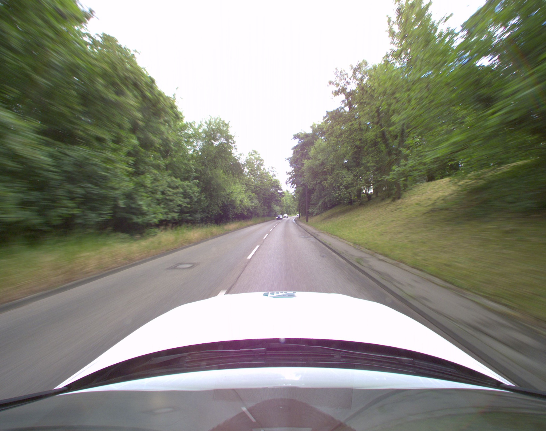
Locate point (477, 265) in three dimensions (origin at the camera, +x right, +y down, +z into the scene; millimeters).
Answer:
(4102, 1035, 4180)

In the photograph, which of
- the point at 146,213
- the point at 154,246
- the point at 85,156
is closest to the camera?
the point at 85,156

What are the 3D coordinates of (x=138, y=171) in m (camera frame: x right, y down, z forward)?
(-6.96, -2.13, 10.25)

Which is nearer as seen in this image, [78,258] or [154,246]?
[78,258]

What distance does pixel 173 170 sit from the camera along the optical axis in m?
15.8

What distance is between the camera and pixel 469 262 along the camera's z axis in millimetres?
4398

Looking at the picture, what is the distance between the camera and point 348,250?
779cm

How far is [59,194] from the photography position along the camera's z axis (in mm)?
6365

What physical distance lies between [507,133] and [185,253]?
10.2 meters

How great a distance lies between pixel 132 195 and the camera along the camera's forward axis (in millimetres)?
9548

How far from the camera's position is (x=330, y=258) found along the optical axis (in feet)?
23.1

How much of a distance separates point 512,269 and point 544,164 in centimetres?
352

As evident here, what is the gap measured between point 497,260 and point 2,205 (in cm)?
986

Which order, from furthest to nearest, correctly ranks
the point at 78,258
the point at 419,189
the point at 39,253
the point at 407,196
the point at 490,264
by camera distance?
the point at 419,189 > the point at 407,196 > the point at 78,258 > the point at 39,253 > the point at 490,264

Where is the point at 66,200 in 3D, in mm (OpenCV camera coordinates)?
(-5717, -363, 5547)

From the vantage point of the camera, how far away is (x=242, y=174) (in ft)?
61.2

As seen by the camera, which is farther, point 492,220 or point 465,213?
point 465,213

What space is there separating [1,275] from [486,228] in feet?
35.6

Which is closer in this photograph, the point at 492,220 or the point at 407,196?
the point at 492,220

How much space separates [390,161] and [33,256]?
56.3 ft

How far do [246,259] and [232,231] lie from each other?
11450 millimetres

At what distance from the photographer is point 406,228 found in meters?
8.92

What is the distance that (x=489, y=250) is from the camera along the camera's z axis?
15.2 feet
